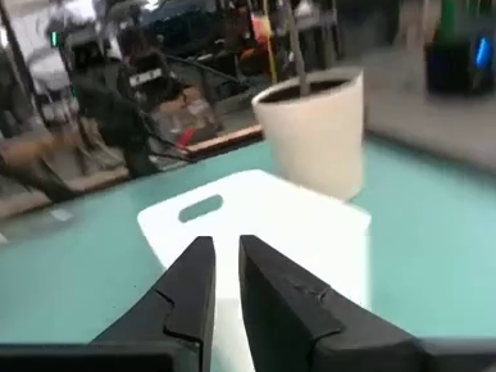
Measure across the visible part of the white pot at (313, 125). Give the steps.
Real size ≈ 11.0 cm
Edges: (264, 133), (362, 133)
Apparent size = 362 − 264 = 98 px
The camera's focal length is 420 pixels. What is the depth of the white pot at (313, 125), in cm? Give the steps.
Distance = focal length × real size / apparent size = 420 × 11.0 / 98 = 47.1 cm
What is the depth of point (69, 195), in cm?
74.5
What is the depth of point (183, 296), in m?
0.071
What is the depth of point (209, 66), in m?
4.000
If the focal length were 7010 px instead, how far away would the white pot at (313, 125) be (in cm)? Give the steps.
Distance = focal length × real size / apparent size = 7010 × 11.0 / 98 = 786.8 cm
